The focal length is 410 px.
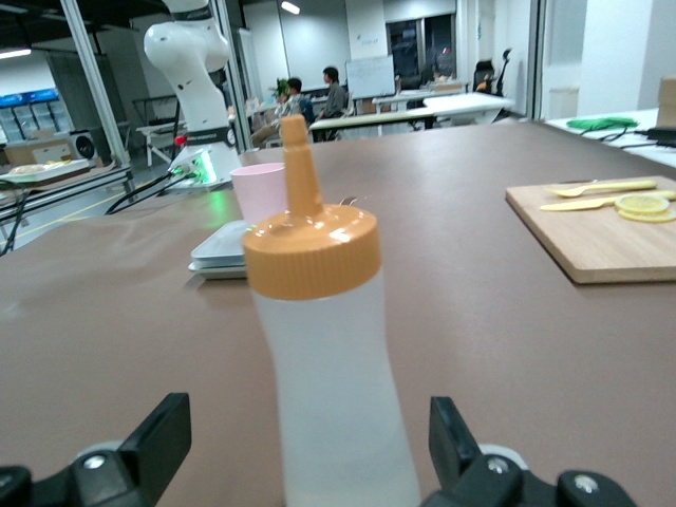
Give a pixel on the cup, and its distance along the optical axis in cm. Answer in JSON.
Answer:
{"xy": [259, 190], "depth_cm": 50.6}

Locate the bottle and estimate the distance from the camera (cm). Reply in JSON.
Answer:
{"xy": [330, 349], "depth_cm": 14.6}

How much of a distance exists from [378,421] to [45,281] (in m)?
0.61

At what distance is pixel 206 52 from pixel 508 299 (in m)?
0.95

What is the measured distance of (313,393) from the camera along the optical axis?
0.15 meters

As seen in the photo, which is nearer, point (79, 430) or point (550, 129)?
point (79, 430)

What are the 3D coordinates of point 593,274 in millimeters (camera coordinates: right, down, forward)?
(244, 18, 391)

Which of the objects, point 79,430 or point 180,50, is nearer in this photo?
point 79,430

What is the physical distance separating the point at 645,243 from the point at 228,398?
1.463ft

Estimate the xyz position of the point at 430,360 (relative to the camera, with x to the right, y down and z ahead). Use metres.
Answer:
(0.070, 0.082, 0.319)

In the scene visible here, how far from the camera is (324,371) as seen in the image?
0.491ft

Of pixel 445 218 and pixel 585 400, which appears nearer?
pixel 585 400

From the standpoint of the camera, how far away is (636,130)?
3.626 feet

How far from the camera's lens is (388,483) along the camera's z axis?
0.17 m

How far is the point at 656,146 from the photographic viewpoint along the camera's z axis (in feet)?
3.08

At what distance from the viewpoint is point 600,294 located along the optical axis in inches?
14.88

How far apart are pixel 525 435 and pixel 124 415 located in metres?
0.28

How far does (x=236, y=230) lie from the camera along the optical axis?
576 millimetres

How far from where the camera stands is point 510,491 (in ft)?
0.31
